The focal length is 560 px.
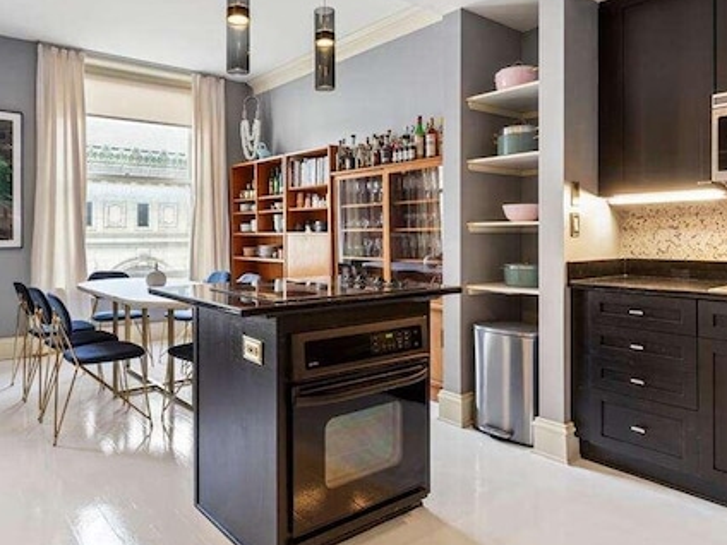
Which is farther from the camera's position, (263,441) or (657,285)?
(657,285)

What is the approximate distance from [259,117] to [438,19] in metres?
2.65

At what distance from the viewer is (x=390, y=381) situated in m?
2.21

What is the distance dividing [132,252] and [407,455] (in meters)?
4.53

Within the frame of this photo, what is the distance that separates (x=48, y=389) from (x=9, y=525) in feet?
4.86

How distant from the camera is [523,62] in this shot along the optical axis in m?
3.96

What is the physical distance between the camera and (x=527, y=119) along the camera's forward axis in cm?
394

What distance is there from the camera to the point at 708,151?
116 inches

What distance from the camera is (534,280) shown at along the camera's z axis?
3454 millimetres

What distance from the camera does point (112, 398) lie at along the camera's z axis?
3.92m

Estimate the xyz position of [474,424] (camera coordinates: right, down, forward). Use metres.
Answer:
(0.69, 0.97, 3.70)

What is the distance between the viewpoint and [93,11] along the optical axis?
4.28m

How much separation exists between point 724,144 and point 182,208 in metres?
5.04

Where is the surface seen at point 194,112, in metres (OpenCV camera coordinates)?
(-1.90, -1.80, 6.00)

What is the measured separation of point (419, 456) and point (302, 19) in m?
3.69

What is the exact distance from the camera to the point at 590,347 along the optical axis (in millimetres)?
3103

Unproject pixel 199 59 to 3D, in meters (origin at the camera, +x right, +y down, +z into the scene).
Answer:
(-1.71, -2.22, 5.55)

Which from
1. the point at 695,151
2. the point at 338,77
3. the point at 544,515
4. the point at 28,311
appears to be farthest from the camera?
the point at 338,77

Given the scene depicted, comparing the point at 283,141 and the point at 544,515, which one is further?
the point at 283,141

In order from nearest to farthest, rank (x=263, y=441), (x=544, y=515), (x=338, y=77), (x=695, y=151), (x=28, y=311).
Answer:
(x=263, y=441)
(x=544, y=515)
(x=695, y=151)
(x=28, y=311)
(x=338, y=77)

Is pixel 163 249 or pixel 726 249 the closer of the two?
pixel 726 249

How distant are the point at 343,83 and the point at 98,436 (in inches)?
145

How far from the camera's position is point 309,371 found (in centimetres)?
194
